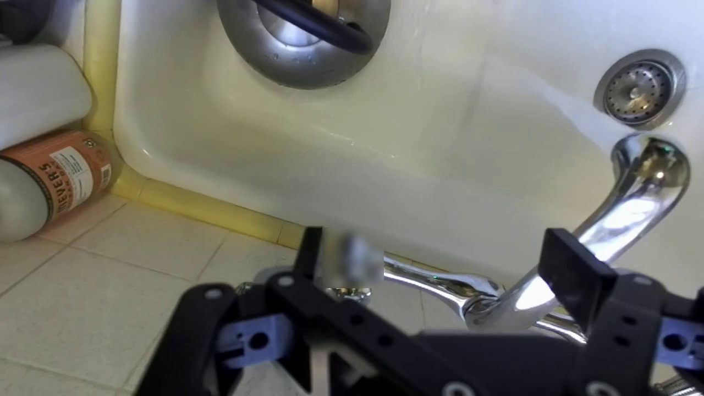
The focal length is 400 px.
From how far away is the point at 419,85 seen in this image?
52.9 centimetres

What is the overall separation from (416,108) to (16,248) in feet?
1.46

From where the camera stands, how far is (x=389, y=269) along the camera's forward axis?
0.29m

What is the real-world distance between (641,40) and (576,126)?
0.12m

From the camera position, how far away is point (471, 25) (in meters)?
0.50

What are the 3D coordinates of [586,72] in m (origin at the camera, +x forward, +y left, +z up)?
(0.516, -0.296, 0.162)

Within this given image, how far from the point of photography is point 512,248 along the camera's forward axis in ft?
1.78

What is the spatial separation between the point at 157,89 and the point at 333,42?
9.22 inches

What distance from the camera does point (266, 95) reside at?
54.0 centimetres

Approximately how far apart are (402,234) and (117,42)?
13.90 inches

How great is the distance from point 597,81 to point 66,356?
24.26 inches

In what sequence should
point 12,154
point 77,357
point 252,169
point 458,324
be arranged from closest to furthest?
point 77,357
point 12,154
point 458,324
point 252,169

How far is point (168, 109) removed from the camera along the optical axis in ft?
1.50

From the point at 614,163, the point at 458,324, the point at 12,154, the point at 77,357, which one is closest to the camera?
the point at 614,163

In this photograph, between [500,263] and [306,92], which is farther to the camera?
[306,92]

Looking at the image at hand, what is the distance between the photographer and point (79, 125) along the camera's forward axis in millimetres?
386

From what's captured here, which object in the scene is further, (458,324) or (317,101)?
(317,101)

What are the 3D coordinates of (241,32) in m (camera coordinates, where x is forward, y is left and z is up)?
(0.401, 0.113, 0.166)

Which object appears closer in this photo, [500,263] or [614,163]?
[614,163]

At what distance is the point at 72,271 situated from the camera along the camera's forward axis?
0.32 meters

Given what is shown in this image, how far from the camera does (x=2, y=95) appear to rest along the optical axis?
293 mm

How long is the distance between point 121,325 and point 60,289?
0.06 m

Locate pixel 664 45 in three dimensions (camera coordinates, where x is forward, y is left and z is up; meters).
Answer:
(0.501, -0.383, 0.190)
